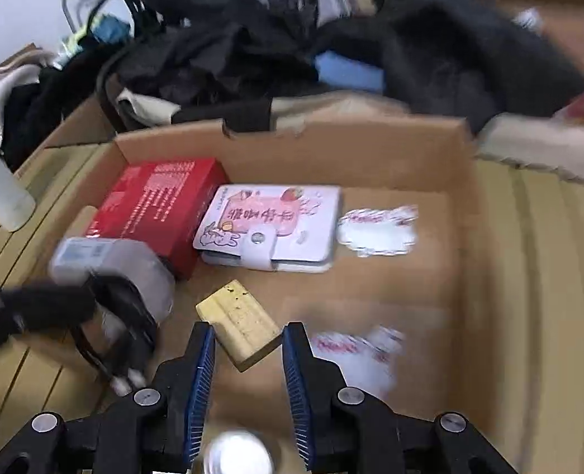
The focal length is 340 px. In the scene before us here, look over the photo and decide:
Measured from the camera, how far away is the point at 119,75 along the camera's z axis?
0.438 meters

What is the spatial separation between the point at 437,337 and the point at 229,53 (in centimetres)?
38.4

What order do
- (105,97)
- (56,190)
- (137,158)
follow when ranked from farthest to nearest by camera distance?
1. (105,97)
2. (56,190)
3. (137,158)

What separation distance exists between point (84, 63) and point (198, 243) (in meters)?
0.533

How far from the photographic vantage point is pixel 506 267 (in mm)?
220

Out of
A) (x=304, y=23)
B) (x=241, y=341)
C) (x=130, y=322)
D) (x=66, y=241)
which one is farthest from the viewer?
(x=304, y=23)

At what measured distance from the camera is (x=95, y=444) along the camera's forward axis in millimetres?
56

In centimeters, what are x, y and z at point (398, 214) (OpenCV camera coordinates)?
(8.3, -1.8, 25.9)

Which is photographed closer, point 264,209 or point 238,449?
point 238,449

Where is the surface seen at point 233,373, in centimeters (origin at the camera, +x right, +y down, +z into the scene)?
(-3.6, 8.8, 20.8)

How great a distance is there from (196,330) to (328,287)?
0.137 m

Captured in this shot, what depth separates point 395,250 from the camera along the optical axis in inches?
9.45

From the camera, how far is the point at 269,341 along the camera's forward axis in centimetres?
12.1

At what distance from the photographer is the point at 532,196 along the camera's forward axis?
251mm

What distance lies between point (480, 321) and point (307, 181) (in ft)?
0.589

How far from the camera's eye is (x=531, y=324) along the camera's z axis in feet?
0.626

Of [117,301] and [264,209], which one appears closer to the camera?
[117,301]

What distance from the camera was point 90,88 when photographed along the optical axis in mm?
555

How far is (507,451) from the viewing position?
0.147 m

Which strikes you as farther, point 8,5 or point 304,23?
point 8,5

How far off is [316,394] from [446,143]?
0.211 m

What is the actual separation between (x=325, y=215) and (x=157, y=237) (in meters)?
0.124

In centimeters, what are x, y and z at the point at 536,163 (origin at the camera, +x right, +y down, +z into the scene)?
(24.4, -7.2, 27.1)
